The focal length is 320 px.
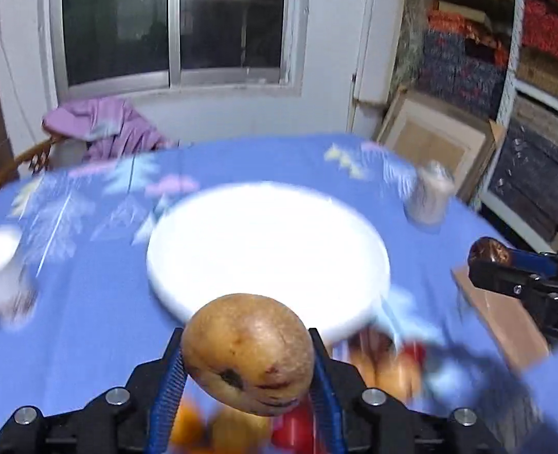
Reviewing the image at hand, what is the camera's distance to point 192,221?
37.5 centimetres

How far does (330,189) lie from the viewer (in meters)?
0.527

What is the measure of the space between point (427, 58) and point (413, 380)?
68.12 inches

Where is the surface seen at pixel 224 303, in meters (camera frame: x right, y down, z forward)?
(-0.017, 0.024, 0.098)

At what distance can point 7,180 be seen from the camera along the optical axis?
30.03 inches

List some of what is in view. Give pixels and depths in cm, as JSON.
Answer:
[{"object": "white oval plate", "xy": [267, 254], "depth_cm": 36.1}, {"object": "tan-brown speckled fruit", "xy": [246, 351], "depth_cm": 8.7}, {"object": "can", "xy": [429, 195], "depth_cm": 43.7}]

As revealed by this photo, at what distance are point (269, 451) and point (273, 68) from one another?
62.74 inches

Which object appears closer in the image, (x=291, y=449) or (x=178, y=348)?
(x=178, y=348)

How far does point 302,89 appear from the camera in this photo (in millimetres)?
1452

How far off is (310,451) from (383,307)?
0.189 meters

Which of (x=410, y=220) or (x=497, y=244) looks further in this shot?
(x=410, y=220)

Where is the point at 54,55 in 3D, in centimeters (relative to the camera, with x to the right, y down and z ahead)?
(-96.4, -81.3, 100.3)

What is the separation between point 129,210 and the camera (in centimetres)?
42.2

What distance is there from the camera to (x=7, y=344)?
0.689ft

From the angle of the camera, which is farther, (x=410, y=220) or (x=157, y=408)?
(x=410, y=220)

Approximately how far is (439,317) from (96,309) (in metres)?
0.366

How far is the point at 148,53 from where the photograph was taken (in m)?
1.213

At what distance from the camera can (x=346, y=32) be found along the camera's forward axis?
1.333 meters
